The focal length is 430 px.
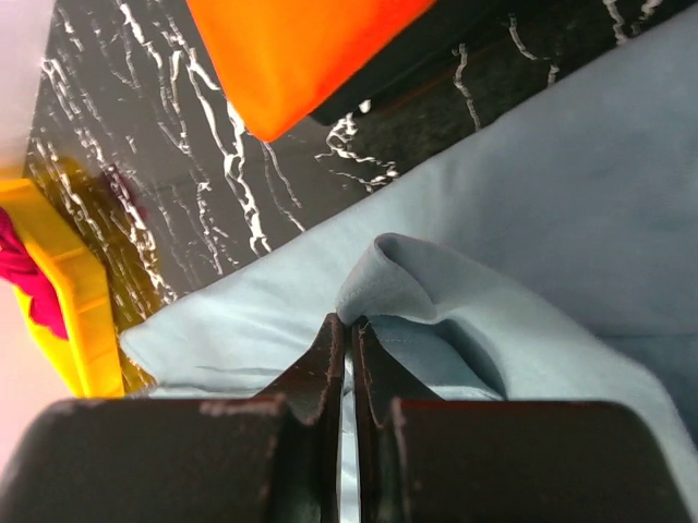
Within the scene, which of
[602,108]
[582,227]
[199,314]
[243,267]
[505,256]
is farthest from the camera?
[199,314]

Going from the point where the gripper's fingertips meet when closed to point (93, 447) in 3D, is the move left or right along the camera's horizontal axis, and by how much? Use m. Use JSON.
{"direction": "left", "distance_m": 0.018}

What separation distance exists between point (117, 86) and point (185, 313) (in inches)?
8.14

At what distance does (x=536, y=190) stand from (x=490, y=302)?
0.045 m

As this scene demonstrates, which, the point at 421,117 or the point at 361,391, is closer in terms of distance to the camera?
the point at 361,391

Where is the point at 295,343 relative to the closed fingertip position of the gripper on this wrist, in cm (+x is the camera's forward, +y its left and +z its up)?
(16.0, 4.1, -3.7)

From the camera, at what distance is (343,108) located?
0.185 meters

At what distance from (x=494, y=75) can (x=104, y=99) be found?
0.350 metres

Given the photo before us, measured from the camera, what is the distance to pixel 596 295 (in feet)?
0.508

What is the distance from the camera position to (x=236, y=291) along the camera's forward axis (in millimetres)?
327

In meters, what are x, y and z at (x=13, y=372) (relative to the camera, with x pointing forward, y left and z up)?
(0.780, 0.628, -0.196)

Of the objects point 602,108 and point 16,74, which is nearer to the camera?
point 602,108

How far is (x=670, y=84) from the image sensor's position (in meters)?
0.110

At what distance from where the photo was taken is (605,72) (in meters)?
0.120

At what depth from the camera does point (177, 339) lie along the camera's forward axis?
0.463m

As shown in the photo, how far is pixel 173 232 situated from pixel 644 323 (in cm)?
35.4

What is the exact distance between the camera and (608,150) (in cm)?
12.9

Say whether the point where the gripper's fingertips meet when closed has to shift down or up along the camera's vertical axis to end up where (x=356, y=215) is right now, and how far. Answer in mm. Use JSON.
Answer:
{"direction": "up", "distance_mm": 45}

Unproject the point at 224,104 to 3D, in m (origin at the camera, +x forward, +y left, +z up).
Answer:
(0.263, 0.080, 0.101)

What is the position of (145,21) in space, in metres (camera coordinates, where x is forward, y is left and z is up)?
(0.283, 0.139, 0.164)

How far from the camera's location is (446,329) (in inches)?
7.27

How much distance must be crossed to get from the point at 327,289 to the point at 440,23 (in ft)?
0.525

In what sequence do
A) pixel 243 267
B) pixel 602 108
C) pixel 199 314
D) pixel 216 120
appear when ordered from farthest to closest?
pixel 199 314, pixel 243 267, pixel 216 120, pixel 602 108

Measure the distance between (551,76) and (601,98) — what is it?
0.089 feet

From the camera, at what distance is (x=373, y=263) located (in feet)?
0.460

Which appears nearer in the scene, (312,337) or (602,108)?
(602,108)

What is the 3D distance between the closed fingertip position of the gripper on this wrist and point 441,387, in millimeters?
60
